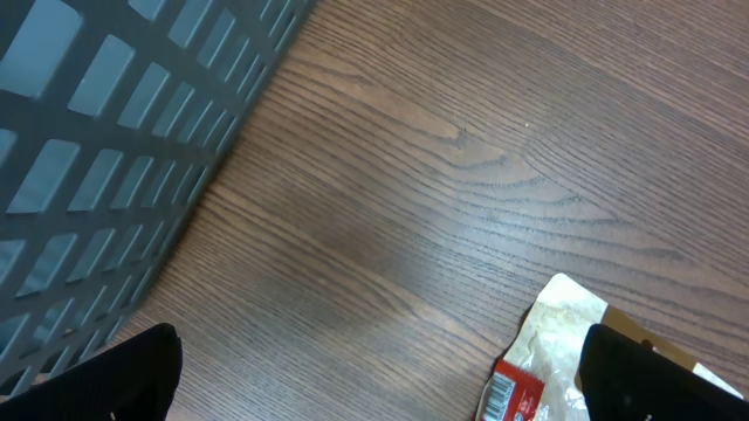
The gap from the gripper tips to the small barcode is around 21.2 cm.
